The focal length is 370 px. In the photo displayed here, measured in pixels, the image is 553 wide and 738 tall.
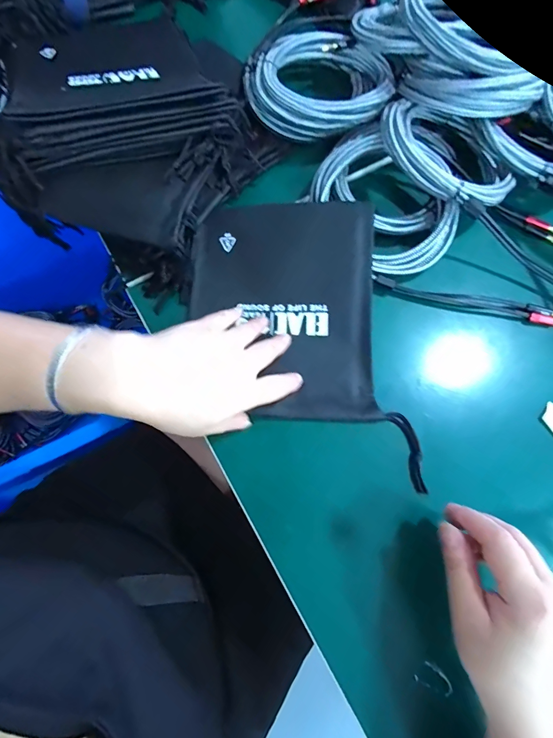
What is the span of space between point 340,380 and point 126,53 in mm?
523

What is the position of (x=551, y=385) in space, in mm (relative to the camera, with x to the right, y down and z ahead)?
(261, 16, 350)

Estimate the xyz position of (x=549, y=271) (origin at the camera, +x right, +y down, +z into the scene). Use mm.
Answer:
(286, -102, 386)

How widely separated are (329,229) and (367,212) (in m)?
0.039

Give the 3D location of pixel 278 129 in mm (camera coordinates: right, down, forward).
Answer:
(2, -262, 404)

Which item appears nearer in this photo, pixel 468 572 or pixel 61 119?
pixel 468 572

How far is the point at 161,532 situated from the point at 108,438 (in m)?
0.144

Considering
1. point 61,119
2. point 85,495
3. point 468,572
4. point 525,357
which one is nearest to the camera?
point 468,572

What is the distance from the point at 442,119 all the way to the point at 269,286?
271mm

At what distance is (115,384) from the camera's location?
23.2cm

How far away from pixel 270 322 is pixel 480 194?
23.6 centimetres

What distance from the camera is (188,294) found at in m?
0.373

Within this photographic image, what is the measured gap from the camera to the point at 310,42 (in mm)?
417

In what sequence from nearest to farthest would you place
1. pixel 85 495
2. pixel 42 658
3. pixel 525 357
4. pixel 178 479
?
pixel 42 658 < pixel 525 357 < pixel 85 495 < pixel 178 479

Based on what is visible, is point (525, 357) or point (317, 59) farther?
point (317, 59)

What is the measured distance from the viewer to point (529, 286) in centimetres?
38.1

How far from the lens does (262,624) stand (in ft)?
1.251

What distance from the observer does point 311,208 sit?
1.214 feet

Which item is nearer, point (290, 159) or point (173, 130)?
point (173, 130)

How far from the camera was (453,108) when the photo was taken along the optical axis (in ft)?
1.261

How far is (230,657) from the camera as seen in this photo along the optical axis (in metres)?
0.365

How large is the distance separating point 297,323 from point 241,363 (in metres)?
0.095

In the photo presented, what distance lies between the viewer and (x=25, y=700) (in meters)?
0.169
